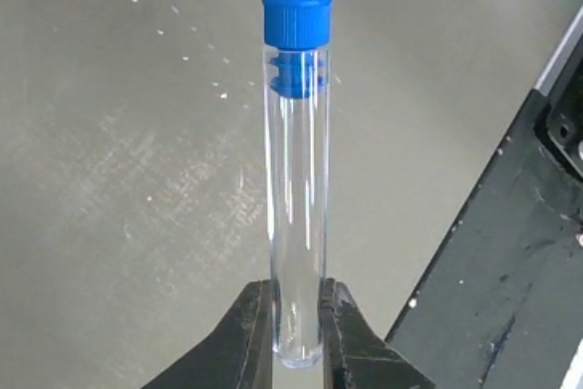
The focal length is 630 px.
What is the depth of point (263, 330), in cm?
11.2
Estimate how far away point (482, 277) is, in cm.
33.3
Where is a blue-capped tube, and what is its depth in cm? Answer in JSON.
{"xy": [297, 16], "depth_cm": 11.2}
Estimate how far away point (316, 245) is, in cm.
13.5
